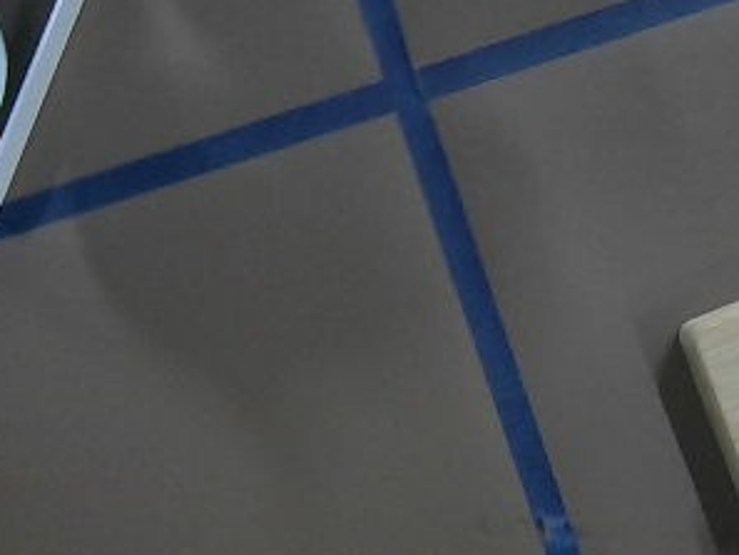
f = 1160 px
### Can you tell how far pixel column 165, row 538 is from the camera? (in centimetres)
About 33.5 cm

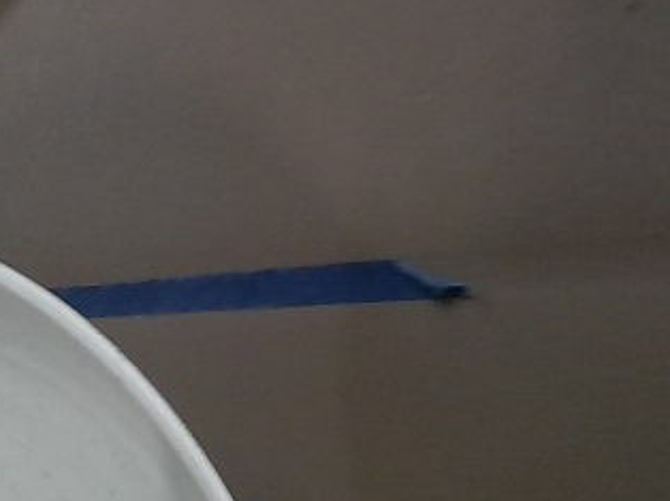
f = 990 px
### Can you tell how far pixel column 626, row 28 is from the camera? (in centimetres)
About 20.6 cm

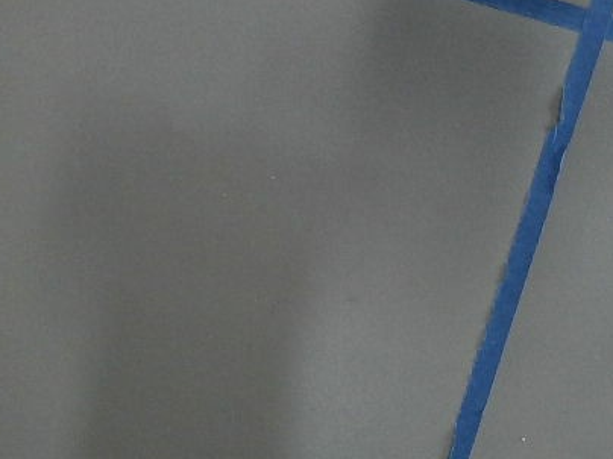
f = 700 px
### Can you tell how far pixel column 398, row 437 is from the camera? (in centimetres)
About 30.8 cm

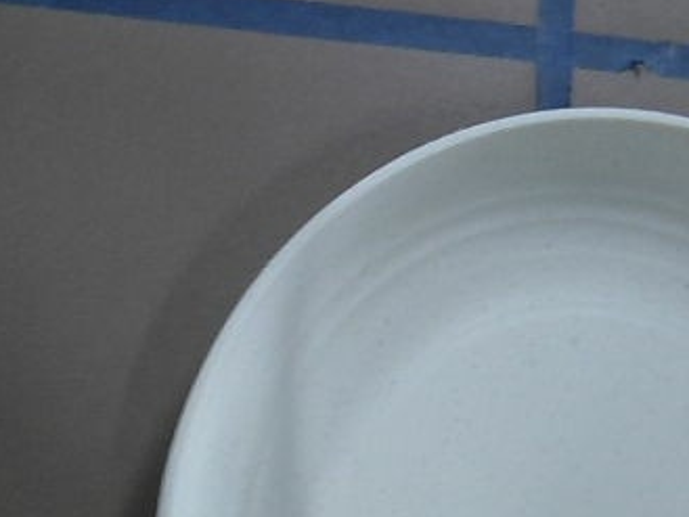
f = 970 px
### Can you tell how far pixel column 687, row 509 is from the camera? (in centimetres)
About 23.1 cm

